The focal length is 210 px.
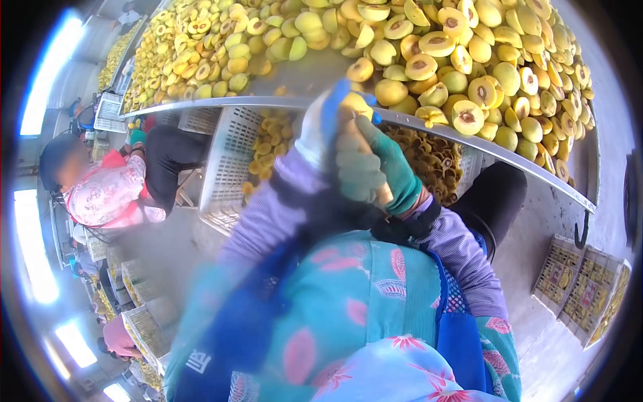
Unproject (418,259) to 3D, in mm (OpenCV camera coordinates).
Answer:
(118, 74, 242)

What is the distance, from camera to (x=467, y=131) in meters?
0.27

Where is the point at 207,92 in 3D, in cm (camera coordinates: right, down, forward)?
(-33.8, -31.0, 44.6)

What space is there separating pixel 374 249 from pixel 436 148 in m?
0.45

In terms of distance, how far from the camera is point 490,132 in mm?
272

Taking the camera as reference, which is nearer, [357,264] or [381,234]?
[357,264]

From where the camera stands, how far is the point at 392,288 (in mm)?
209

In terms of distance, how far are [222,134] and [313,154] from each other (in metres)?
0.59

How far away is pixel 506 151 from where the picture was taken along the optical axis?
27.4cm

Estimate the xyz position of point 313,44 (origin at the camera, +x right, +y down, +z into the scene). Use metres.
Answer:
(-0.033, -0.368, 0.376)

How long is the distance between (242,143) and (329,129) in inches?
26.70

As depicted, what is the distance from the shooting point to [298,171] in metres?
0.26

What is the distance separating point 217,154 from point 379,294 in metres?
0.73

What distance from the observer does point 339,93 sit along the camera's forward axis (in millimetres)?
240

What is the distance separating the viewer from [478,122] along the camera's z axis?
0.25 meters

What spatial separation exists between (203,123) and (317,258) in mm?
1009

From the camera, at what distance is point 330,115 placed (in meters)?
0.24

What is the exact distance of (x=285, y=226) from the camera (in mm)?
296

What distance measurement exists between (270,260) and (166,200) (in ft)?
2.53
